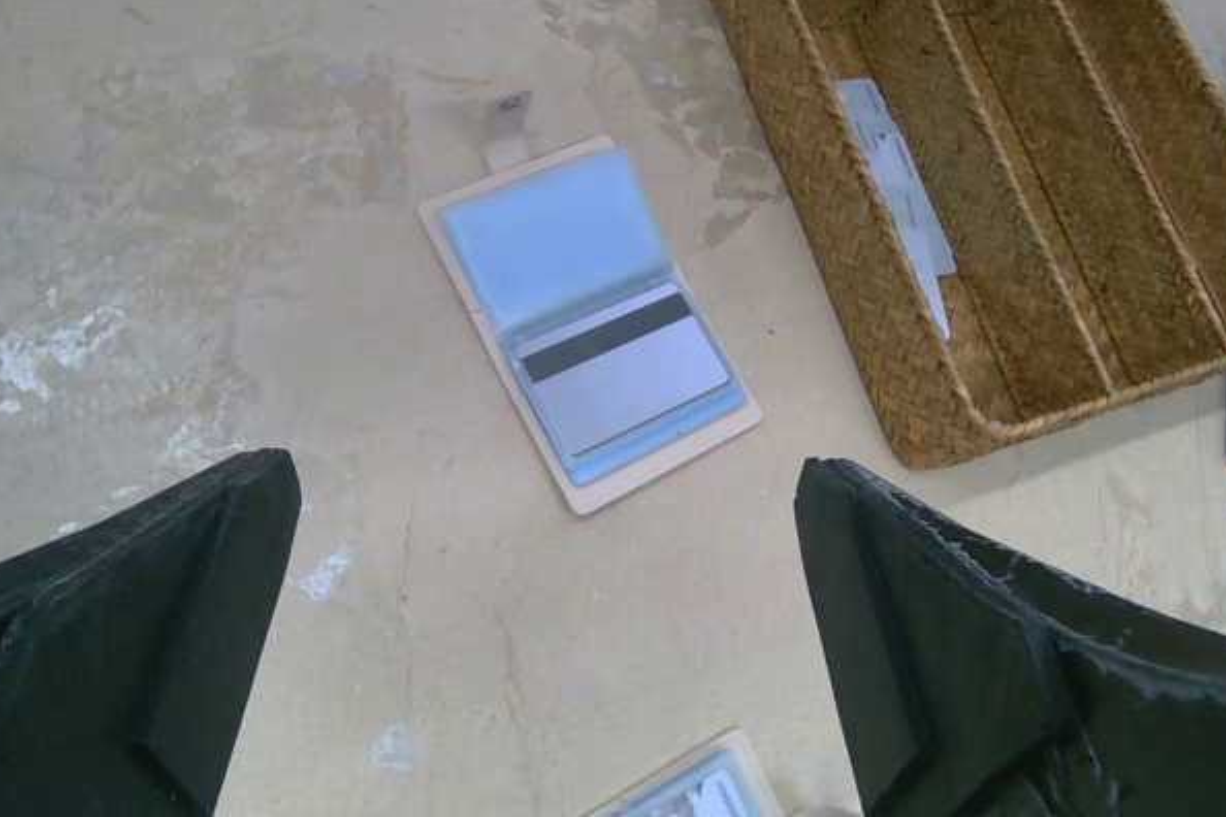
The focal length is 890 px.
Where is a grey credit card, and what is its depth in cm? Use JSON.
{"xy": [624, 364], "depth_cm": 40.3}
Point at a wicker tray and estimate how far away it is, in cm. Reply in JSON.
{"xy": [1140, 279], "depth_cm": 47.1}
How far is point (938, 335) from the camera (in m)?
0.39
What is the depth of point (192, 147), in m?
0.39
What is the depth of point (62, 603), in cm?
8.3
